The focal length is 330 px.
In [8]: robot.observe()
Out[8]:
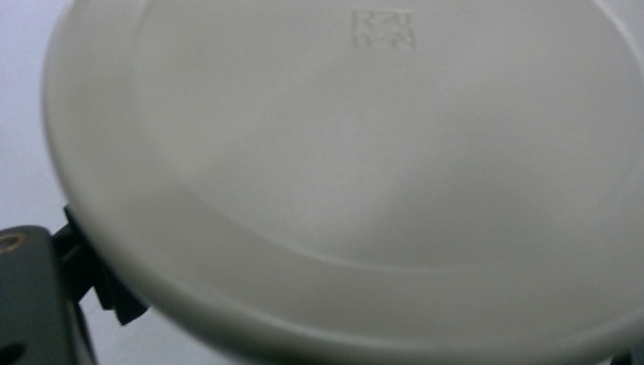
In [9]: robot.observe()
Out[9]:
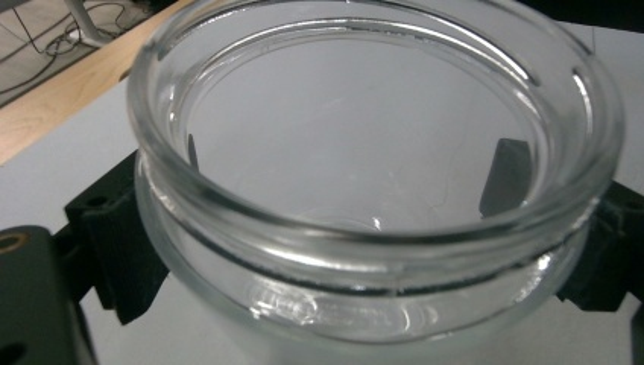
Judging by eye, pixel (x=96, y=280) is 7.4 cm from the camera.
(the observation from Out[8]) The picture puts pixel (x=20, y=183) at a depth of 19.8 cm.
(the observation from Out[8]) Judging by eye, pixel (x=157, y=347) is 15.2 cm from the camera.
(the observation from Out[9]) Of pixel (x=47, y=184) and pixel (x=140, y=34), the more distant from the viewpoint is pixel (x=140, y=34).
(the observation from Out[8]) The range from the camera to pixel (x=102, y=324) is 15.6 cm.
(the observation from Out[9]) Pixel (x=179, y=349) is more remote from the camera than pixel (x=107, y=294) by 8.4 cm.
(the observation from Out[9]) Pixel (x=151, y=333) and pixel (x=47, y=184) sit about 14.0 cm from each other.
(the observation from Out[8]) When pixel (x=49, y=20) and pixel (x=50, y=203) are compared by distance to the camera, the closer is pixel (x=50, y=203).
